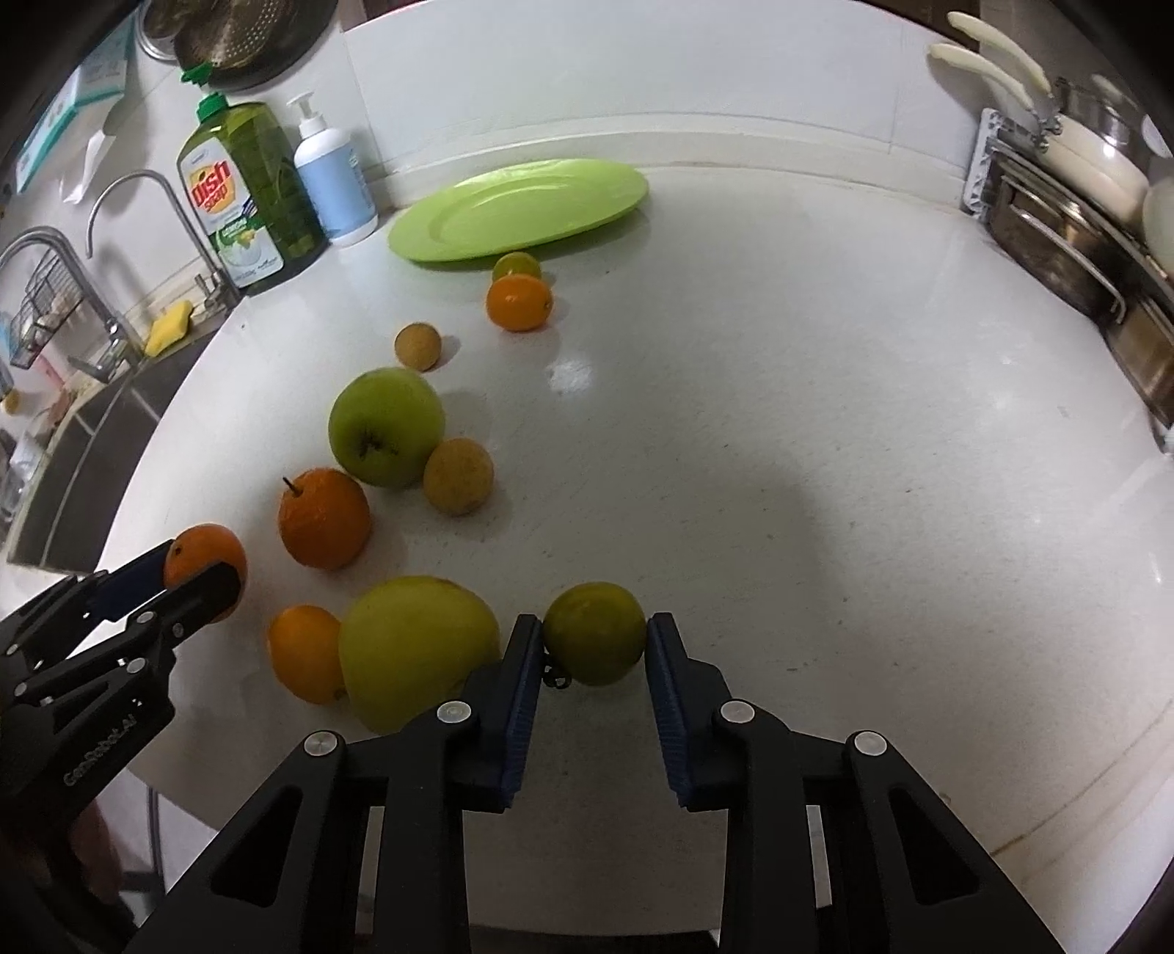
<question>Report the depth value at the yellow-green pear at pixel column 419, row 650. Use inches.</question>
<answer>I'd say 4.2 inches.</answer>
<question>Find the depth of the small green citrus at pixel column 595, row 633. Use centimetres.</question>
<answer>It's roughly 11.1 centimetres from the lens.</answer>
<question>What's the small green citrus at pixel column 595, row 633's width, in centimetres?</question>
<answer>It's about 2.7 centimetres across.</answer>
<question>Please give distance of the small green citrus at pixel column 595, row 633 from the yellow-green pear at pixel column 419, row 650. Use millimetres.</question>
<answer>Around 46 millimetres, point to point.</answer>
